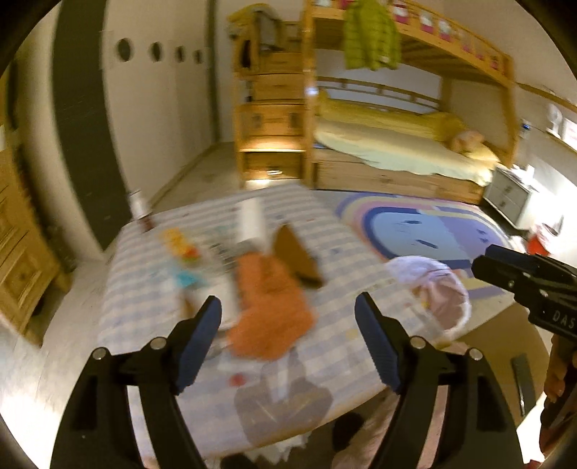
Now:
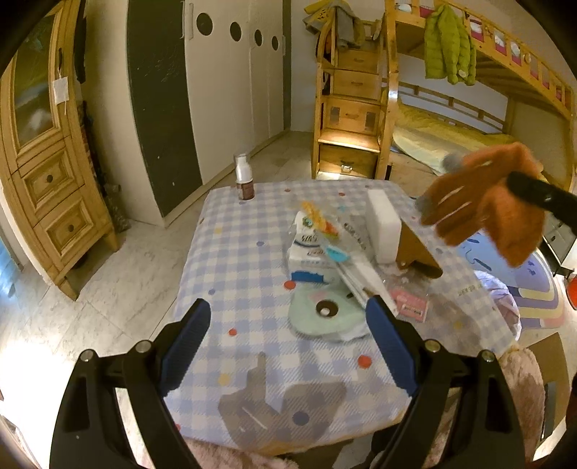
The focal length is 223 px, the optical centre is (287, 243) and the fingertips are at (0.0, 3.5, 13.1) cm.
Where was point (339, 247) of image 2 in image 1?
[198, 270]
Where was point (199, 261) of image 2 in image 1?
[109, 299]
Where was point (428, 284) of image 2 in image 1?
[315, 293]
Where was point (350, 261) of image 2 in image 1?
[203, 283]
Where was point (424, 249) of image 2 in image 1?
[304, 256]
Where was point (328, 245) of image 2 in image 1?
[179, 271]
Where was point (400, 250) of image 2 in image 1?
[272, 263]
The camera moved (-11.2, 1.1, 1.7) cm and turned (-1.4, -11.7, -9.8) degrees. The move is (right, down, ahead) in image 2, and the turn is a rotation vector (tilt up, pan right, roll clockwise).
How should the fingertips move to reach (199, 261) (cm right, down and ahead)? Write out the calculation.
In image 1: (109, 299)
Lens distortion: too large to triangulate
Estimated depth ≈ 30.6 cm
Right of the camera ≈ -12.9 cm
Down from the camera ≈ 2.6 cm
Offset = (right, down, depth) − fingertips = (-12.9, 2.6, 30.6) − (0.0, 3.5, 13.1) = (-12.9, -0.9, 17.5) cm
Would closing now pinch that exact spot? no
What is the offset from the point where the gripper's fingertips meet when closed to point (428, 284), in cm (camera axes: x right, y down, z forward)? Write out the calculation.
In image 1: (315, 293)
Lens distortion: too large to triangulate
Estimated depth ≈ 26.0 cm
Right of the camera ≈ 19.6 cm
Down from the camera ≈ 5.7 cm
Offset = (right, down, depth) − fingertips = (19.6, 5.7, 26.0) − (0.0, 3.5, 13.1) = (19.6, 2.2, 12.9) cm
Would closing now pinch that exact spot? no
